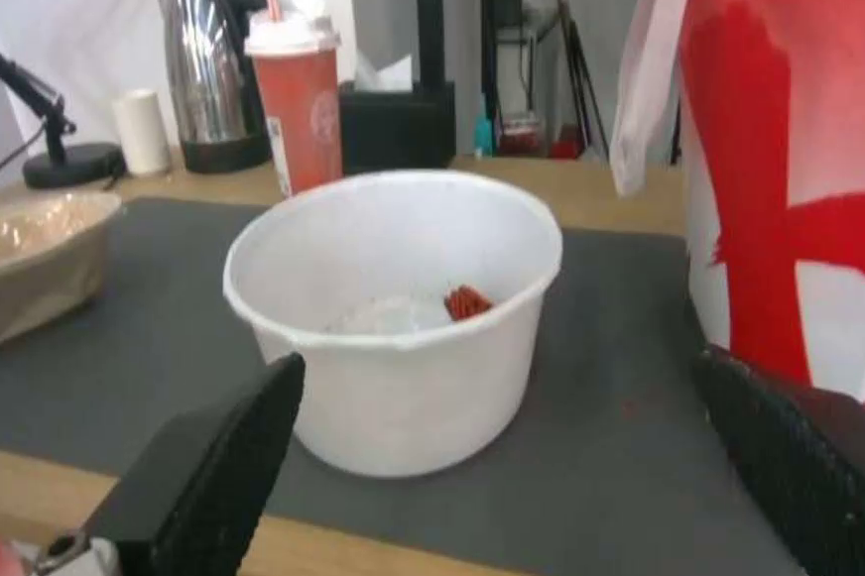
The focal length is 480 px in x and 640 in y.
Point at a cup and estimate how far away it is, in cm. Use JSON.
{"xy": [293, 49], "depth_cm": 42.9}
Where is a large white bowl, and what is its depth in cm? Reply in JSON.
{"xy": [405, 403], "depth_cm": 27.3}
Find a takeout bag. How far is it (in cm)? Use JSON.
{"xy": [804, 54], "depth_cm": 21.0}
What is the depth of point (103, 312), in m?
0.481
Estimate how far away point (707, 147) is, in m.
0.284
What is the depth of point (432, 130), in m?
0.736
